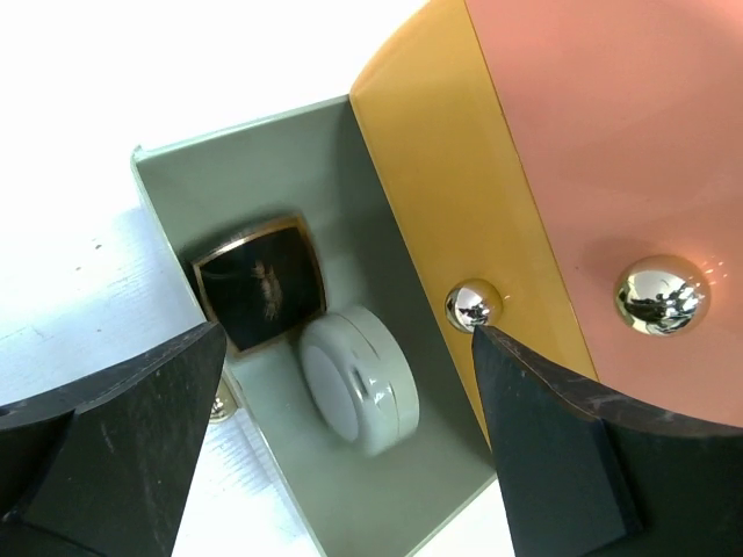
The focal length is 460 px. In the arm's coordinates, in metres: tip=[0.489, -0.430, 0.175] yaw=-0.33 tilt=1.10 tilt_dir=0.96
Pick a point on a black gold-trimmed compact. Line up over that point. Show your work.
Black gold-trimmed compact: at (259, 281)
Spot straight below the gripper: (263, 338)
Gap right in the image ≈ -0.005 m
Gap up in the image ≈ 0.029 m
Image right, in the arm's axes = (cos(yaw), sin(yaw)) = (cos(-0.33), sin(-0.33)) = (0.946, -0.324)
Image up, in the arm's axes = (-sin(yaw), cos(yaw)) = (0.324, 0.946)
Move = gap right × image right + gap up × image up = -0.005 × (0.946, -0.324) + 0.029 × (0.324, 0.946) = (0.005, 0.029) m
New position = tip + move = (0.489, -0.430) + (0.005, 0.029) = (0.494, -0.401) m
Length of the move = √(0.005² + 0.029²) = 0.029 m
Lined up before the move (within 0.02 m)? 0.029 ≥ 0.02, so no
